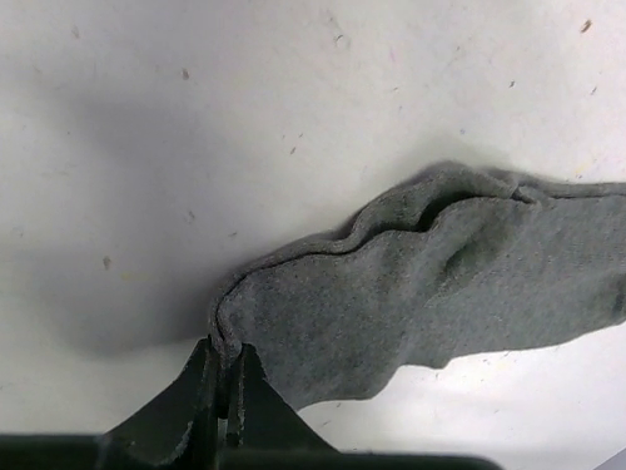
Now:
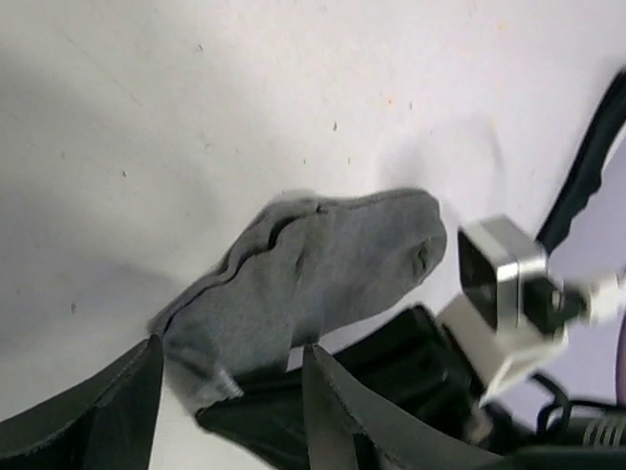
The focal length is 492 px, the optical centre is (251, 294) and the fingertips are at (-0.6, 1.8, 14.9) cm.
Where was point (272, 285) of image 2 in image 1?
[405, 277]
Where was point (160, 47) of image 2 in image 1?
out of view
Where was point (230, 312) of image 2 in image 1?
[333, 297]
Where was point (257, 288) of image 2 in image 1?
[381, 276]
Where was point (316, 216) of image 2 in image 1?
[509, 203]
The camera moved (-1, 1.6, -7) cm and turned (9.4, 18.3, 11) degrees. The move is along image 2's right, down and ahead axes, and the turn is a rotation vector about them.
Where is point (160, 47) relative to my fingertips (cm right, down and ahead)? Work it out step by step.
Match in image 1: out of view, so can't triangulate
Depth by eye: about 15.0 cm
Right of the camera = (x - centre x) * depth / focal length = (160 - 251) * 15.0 / 492 = -2.8 cm
Down from the camera = (y - centre y) * depth / focal length = (47 - 294) * 15.0 / 492 = -7.5 cm
Offset = (right, down, depth) - fingertips = (-2.8, -7.5, 15.0) - (-0.6, 1.8, 14.9) = (-2.2, -9.3, 0.1) cm
Between the fingers? no
